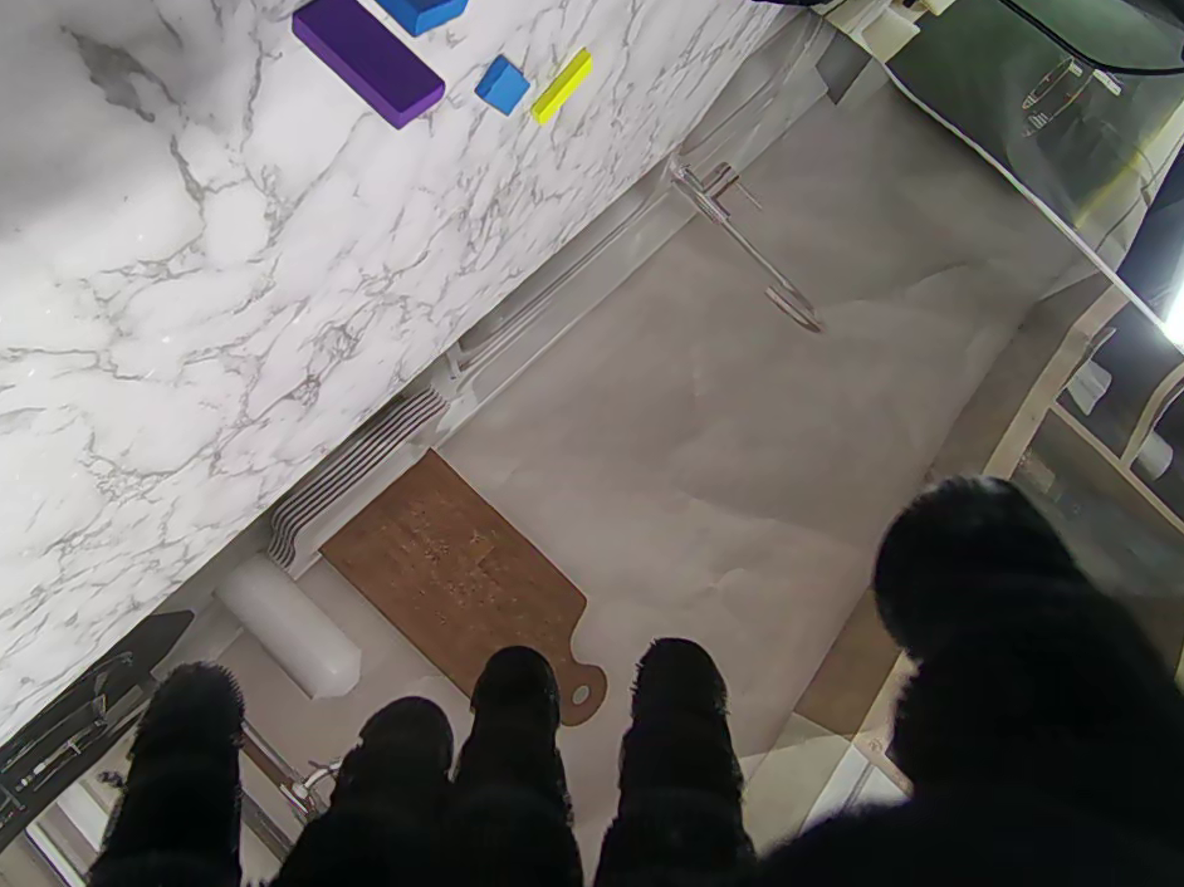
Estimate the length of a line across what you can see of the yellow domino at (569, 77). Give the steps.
True span ≈ 4.9 cm
Endpoints: (534, 121), (590, 53)
Apparent span = sqrt((590 - 534)^2 + (121 - 53)^2) = 88 px
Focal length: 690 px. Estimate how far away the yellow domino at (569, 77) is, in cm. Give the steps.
Depth = focal length * true span / apparent span = 690 * 4.9 / 88 = 38.4 cm
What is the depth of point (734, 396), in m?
0.86
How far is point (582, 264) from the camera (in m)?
0.89
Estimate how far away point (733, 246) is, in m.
0.95
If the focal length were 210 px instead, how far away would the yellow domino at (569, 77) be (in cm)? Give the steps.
Depth = focal length * true span / apparent span = 210 * 4.9 / 88 = 11.7 cm
